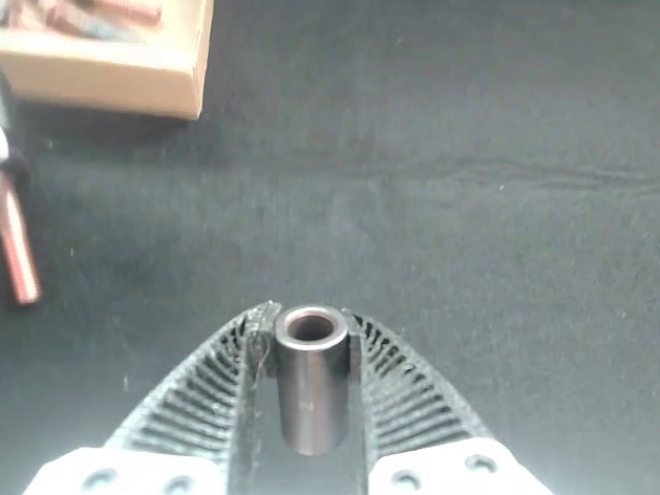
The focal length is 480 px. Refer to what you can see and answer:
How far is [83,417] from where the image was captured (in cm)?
20.0

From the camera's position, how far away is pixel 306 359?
11.3cm

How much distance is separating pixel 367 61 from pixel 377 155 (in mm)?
59

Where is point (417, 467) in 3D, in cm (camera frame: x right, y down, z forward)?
(1.4, 3.5, 7.8)

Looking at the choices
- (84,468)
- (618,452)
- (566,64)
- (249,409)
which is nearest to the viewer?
(84,468)

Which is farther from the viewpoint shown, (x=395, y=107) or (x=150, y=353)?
(x=395, y=107)

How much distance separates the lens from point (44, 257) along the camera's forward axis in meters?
0.213

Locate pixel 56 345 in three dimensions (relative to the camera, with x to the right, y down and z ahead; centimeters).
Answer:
(-11.8, 4.2, 20.5)

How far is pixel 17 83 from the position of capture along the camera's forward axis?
0.744ft

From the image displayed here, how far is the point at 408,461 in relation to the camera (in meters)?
0.079

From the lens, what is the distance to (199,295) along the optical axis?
0.730 feet

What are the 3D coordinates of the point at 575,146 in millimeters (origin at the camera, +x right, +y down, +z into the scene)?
(150, -62, 294)

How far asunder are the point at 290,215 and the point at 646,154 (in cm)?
23.4

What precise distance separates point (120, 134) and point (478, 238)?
194mm

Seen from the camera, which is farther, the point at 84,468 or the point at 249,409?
the point at 249,409

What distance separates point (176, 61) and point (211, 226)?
7.7cm

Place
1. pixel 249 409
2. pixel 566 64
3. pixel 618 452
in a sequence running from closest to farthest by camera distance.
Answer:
pixel 249 409 < pixel 618 452 < pixel 566 64

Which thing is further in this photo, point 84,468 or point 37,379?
point 37,379

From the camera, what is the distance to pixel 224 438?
0.085 meters

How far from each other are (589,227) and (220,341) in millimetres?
247

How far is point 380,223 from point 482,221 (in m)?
0.059

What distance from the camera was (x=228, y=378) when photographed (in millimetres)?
99

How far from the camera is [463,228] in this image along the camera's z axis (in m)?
0.261
